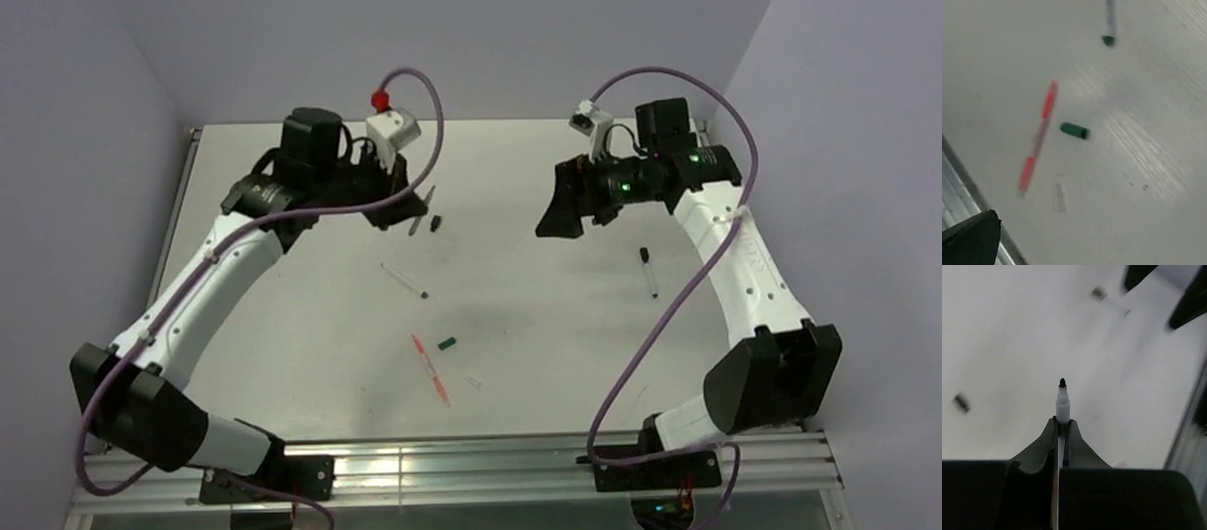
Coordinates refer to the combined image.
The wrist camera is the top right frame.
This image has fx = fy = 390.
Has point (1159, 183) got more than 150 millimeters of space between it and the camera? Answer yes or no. Yes
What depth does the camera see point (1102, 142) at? 425 millimeters
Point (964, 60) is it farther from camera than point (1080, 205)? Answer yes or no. Yes
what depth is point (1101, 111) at 429 millimeters
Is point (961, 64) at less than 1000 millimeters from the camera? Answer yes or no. Yes
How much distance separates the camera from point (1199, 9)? 376 millimeters
